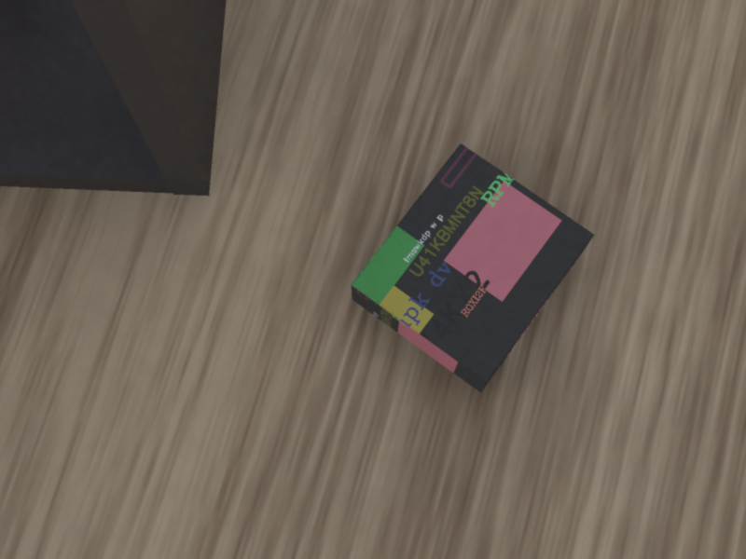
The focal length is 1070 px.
depth at point (219,86): 51.3 cm
depth at the box near (470,266): 46.1 cm
depth at point (542,80): 51.4 cm
depth at point (200,137): 47.0 cm
depth at point (397,238): 46.4 cm
depth at point (100,151): 48.6 cm
depth reading for point (449,322): 45.4 cm
depth reading for point (637,536): 45.9 cm
